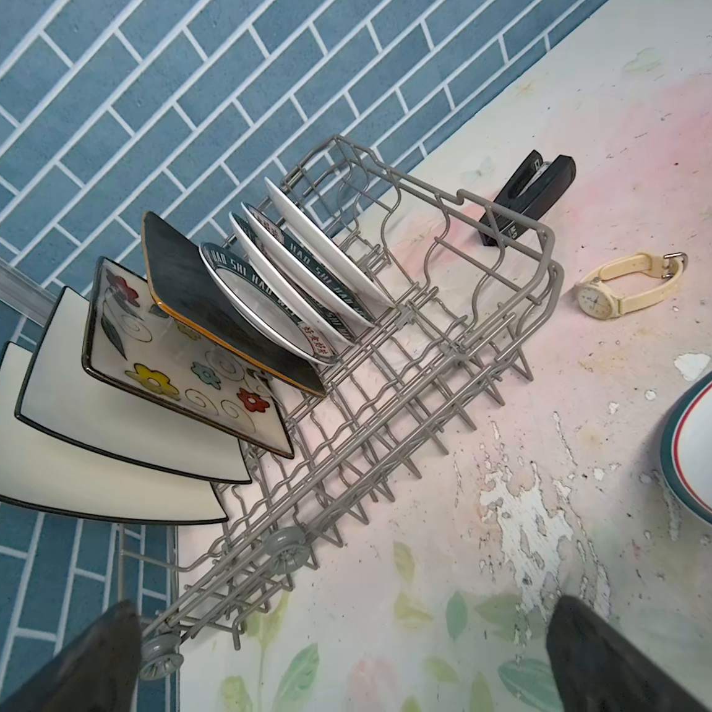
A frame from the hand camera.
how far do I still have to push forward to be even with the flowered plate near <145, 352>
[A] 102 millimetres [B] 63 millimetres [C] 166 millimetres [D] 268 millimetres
[D] 268 millimetres
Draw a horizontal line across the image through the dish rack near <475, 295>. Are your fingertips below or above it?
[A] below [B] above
[A] below
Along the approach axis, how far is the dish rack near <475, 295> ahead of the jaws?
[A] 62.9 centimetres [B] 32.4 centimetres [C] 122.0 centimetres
[B] 32.4 centimetres
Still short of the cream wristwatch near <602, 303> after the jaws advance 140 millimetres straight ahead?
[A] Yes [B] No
[A] Yes
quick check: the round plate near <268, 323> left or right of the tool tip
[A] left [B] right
[A] left
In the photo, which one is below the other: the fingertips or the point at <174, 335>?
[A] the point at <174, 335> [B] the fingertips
[B] the fingertips
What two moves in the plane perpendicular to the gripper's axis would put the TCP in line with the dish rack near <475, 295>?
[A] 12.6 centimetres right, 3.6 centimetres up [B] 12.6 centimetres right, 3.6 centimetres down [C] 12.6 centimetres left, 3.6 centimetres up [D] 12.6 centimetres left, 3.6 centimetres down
[B] 12.6 centimetres right, 3.6 centimetres down
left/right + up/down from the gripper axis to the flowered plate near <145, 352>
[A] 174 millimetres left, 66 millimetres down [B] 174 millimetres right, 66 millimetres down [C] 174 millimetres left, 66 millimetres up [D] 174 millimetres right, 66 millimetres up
[A] 174 millimetres left, 66 millimetres down
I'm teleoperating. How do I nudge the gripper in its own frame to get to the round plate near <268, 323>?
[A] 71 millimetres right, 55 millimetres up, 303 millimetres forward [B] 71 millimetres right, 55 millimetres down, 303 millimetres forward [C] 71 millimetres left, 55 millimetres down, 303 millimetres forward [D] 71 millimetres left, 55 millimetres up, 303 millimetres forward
[C] 71 millimetres left, 55 millimetres down, 303 millimetres forward
